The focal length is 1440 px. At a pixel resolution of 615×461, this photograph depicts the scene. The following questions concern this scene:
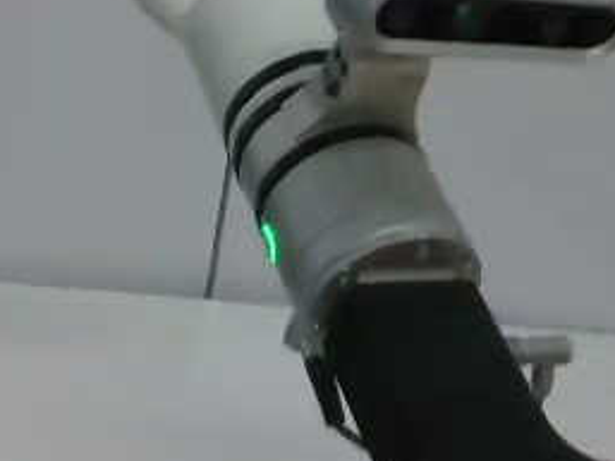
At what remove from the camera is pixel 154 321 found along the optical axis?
0.882 m

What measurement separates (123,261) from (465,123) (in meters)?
0.234

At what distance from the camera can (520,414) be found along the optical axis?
404mm

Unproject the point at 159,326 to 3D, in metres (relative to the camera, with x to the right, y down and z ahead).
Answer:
(-0.088, 0.057, 0.876)

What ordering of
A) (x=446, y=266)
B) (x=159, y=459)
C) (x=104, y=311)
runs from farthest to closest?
(x=104, y=311)
(x=159, y=459)
(x=446, y=266)

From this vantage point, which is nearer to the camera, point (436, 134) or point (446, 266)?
point (446, 266)

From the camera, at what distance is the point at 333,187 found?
18.26 inches

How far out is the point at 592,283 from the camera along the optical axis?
975mm

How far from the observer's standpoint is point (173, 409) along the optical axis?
77.7cm

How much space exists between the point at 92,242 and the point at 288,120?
0.449m

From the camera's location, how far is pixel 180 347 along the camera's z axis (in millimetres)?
852

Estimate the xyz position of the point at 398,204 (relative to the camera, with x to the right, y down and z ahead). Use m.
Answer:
(0.029, -0.008, 0.457)

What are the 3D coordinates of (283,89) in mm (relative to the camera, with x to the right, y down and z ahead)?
(-8, -49, 498)

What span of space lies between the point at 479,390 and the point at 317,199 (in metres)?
0.090

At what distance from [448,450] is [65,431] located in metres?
0.379

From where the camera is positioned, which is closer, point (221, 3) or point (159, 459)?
point (221, 3)

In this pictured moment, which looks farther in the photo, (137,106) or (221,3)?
(137,106)

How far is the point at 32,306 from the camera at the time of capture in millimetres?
870

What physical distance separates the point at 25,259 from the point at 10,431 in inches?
8.06

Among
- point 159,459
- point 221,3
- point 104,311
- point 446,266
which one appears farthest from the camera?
point 104,311

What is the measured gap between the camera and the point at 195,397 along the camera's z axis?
79.4cm

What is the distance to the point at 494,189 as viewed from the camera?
0.941 meters
